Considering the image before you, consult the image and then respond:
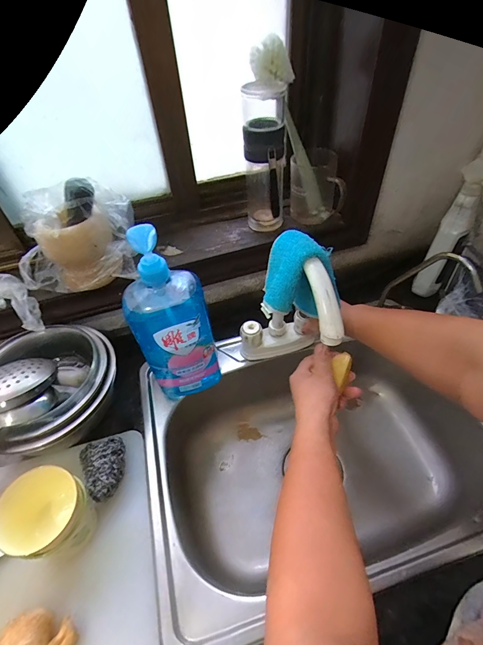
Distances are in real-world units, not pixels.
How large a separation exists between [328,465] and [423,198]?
2.082 ft

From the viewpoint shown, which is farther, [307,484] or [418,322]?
[418,322]

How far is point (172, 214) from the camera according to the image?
0.620m

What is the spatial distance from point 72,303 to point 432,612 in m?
0.635

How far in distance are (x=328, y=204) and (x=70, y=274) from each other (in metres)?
0.479

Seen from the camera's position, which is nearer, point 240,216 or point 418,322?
point 418,322

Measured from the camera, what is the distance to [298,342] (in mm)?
602

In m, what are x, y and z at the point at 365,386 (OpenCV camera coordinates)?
(0.263, 0.136, 0.694)

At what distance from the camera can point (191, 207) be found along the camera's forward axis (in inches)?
24.59

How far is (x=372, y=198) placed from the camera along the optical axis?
0.612 metres

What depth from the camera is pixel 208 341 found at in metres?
0.484

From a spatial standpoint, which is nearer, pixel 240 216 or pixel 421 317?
pixel 421 317

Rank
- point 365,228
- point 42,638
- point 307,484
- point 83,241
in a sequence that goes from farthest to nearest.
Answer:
1. point 365,228
2. point 83,241
3. point 42,638
4. point 307,484

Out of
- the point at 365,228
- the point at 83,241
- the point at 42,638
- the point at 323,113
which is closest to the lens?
the point at 42,638

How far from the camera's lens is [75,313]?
1.816 ft

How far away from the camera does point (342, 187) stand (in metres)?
0.570

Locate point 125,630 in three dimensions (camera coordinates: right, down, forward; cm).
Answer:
(-12.8, 33.9, 36.0)

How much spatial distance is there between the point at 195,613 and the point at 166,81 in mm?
704

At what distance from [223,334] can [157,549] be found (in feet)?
1.215

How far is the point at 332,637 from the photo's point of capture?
7.72 inches

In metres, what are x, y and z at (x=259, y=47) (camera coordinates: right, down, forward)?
(0.027, -0.413, 0.490)

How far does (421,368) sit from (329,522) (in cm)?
18.9

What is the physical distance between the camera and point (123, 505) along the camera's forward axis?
435 millimetres
